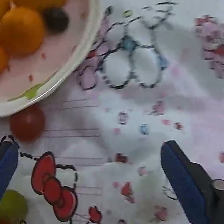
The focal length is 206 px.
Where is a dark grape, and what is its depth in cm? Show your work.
Position in the image: (56, 19)
Edge pixels: (45, 24), (68, 15)
Size in the image = √((68 - 45)² + (24 - 15)²) = 25 px
Actual size ≈ 2.3 cm
Distance from the camera = focal length · actual size / size in the image = 206 · 2.3 / 25 = 19.0 cm
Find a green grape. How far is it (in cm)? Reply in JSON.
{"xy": [13, 206], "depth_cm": 13.9}
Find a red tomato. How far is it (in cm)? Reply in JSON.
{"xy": [28, 124], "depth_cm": 15.8}
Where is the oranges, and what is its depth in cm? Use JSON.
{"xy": [21, 31], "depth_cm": 17.0}
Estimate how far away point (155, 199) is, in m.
0.123
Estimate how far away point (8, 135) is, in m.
0.175
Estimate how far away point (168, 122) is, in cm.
14.7
